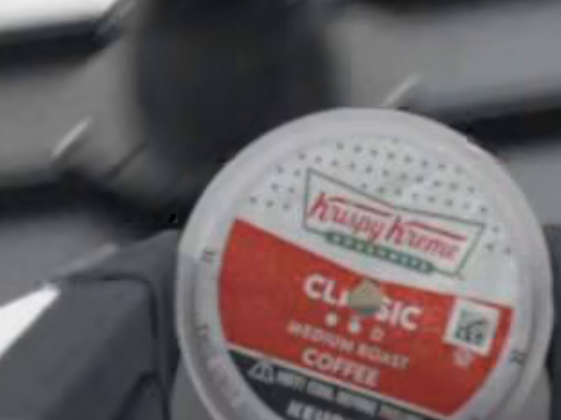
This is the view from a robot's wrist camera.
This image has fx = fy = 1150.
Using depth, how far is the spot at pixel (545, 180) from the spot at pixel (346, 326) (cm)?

51.4

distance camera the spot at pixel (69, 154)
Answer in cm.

65.7

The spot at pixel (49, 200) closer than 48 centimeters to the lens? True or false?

false

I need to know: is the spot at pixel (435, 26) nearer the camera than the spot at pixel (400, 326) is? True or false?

false

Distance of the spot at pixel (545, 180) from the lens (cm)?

61.2

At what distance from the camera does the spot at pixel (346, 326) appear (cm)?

11.7

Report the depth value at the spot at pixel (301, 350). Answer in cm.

11.7

